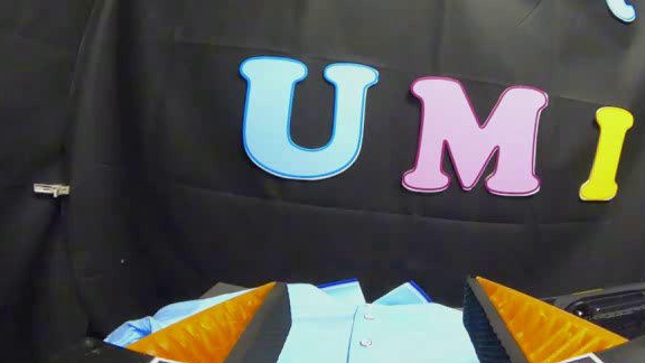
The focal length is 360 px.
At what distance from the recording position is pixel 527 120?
32.98 inches

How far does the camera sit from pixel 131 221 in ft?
3.140

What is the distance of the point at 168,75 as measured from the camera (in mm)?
898

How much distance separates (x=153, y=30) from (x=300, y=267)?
86.0 centimetres

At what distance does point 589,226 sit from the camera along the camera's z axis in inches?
33.54

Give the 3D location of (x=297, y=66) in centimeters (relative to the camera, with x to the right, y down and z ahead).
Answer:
(-7.0, -33.0, 87.5)

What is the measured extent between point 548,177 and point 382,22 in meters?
0.667

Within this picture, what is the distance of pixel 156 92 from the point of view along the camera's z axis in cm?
90.6

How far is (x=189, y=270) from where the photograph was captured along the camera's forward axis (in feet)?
3.149

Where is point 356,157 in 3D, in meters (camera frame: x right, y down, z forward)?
(0.084, -0.068, 0.892)

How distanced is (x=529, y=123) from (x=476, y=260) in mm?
450

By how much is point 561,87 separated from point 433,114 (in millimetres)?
405

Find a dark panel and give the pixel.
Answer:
(624,306)

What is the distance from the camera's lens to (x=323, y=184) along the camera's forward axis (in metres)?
0.905

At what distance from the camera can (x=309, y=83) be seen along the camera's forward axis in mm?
879
